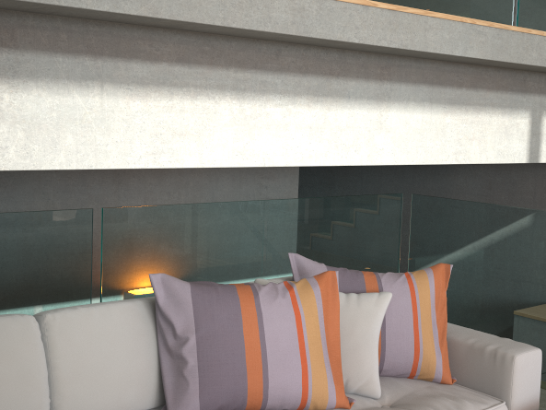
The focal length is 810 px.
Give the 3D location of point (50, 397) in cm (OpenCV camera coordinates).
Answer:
(-72, 62, 266)

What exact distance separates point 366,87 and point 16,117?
1836 millimetres

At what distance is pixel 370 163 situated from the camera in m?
4.19

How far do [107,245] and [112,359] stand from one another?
1.12 metres

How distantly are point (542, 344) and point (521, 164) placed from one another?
269 cm

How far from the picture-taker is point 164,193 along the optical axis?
5374mm

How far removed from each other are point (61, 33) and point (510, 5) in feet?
9.06

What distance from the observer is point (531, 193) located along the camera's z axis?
6.77m

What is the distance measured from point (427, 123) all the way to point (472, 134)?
415mm

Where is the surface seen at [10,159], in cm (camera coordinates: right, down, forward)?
(-95, -16, 297)

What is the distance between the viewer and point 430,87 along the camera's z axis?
4427mm

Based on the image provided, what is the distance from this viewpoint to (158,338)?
290 centimetres

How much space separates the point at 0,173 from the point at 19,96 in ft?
5.98

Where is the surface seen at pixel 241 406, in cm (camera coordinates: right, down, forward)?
(-11, 69, 280)

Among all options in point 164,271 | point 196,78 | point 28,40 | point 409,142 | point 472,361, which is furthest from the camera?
point 409,142

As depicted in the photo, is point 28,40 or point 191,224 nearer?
point 28,40

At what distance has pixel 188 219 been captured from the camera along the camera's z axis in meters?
4.11

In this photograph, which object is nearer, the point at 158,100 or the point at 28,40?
the point at 28,40

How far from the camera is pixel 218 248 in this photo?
4255mm

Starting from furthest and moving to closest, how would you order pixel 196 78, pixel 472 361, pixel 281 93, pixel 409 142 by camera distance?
pixel 409 142
pixel 281 93
pixel 196 78
pixel 472 361

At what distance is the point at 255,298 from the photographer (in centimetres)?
287

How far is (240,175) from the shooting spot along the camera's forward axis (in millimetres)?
5765

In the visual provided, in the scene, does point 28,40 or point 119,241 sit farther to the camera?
point 119,241
